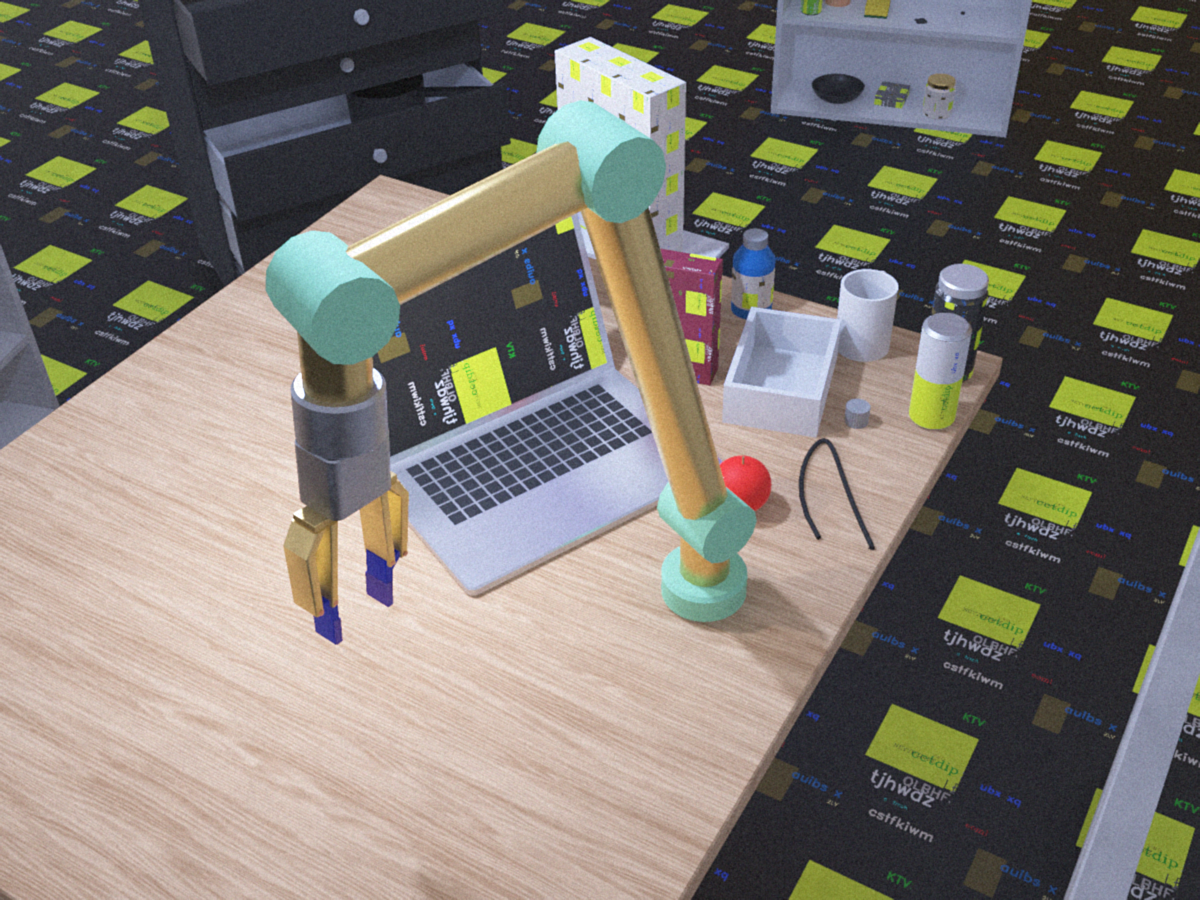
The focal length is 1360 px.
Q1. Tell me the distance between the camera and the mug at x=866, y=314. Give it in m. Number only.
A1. 1.63

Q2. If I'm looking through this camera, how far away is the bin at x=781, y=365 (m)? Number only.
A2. 1.67

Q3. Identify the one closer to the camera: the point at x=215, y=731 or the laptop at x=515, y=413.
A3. point at x=215, y=731

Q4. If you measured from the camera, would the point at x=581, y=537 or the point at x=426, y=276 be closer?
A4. point at x=426, y=276

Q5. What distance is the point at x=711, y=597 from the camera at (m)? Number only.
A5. 1.33

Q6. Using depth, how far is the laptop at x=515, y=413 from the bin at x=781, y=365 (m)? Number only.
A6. 0.34

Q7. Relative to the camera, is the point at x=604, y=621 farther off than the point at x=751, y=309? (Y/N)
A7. N.

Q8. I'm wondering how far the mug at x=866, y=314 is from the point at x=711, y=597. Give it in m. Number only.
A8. 0.48

